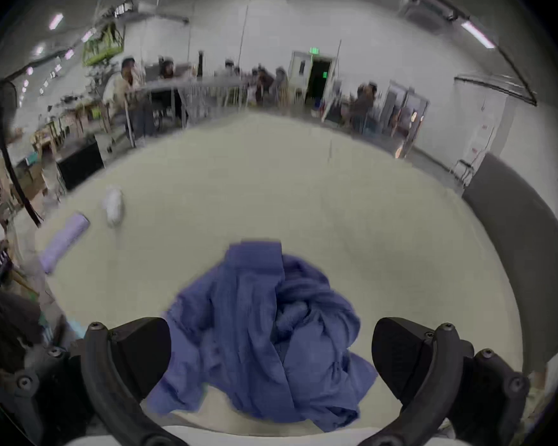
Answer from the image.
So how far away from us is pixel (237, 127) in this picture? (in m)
0.725 m
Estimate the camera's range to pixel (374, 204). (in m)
0.470 m
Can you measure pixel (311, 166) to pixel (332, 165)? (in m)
0.088 m
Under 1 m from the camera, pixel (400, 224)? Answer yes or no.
yes
